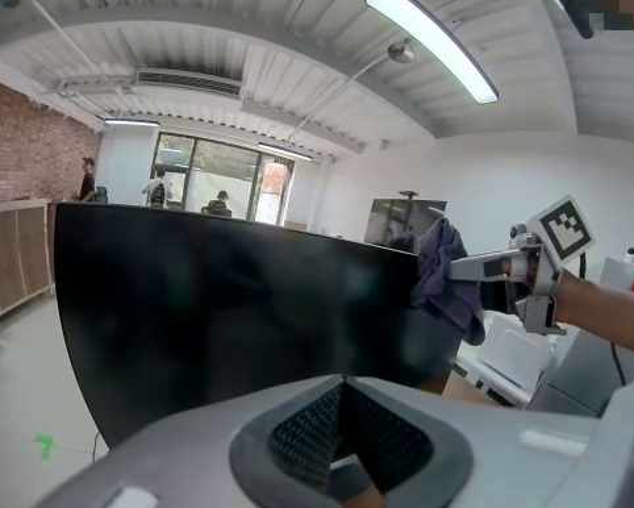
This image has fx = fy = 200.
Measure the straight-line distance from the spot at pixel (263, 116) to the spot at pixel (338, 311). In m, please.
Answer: 3.80
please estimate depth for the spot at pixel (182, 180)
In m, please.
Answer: 4.21
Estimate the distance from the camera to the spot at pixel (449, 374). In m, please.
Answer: 0.35
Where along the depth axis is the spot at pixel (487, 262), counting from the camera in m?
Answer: 0.18
